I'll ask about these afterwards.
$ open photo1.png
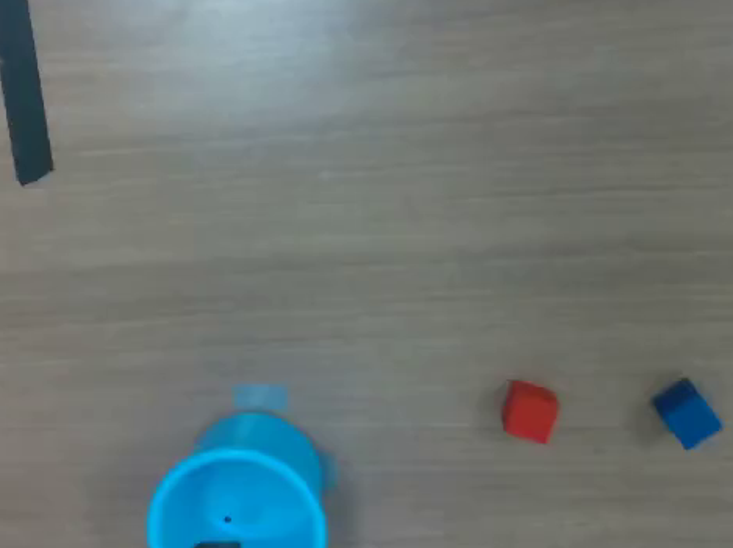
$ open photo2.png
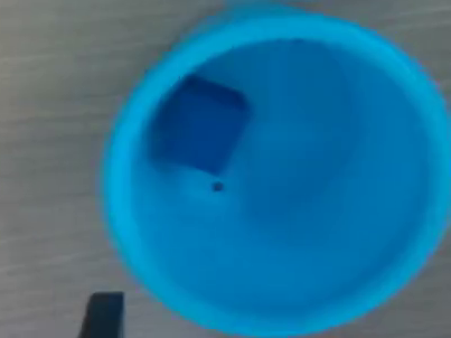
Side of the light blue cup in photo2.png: right.
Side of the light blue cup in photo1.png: left.
